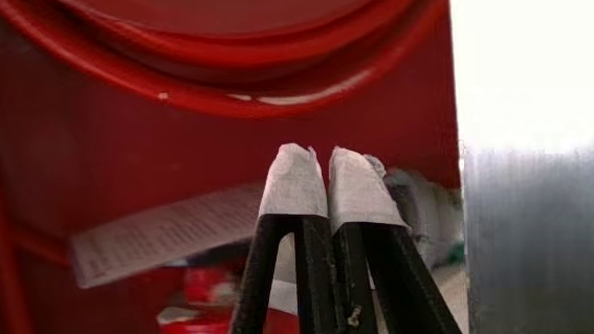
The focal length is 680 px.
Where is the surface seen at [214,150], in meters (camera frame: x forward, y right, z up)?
(0.623, -0.077, 0.015)

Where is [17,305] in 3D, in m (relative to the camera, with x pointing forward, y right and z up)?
(0.539, -0.230, -0.113)

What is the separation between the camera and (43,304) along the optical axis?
57.7 cm

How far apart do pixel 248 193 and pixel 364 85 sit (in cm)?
15.4

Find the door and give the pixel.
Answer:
(563,323)

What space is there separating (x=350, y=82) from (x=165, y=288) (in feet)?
0.799

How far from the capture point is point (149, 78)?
0.495m

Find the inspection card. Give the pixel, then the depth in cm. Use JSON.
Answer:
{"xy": [162, 232], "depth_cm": 53.3}

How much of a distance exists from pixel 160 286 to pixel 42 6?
255mm

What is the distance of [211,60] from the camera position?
47.4cm

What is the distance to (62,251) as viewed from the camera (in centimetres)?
57.4

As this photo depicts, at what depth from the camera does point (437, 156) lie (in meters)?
0.719

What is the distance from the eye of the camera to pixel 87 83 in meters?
0.568

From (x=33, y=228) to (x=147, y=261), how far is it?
0.161 m

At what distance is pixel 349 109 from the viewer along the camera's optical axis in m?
0.663

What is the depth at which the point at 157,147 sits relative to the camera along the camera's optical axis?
602 mm
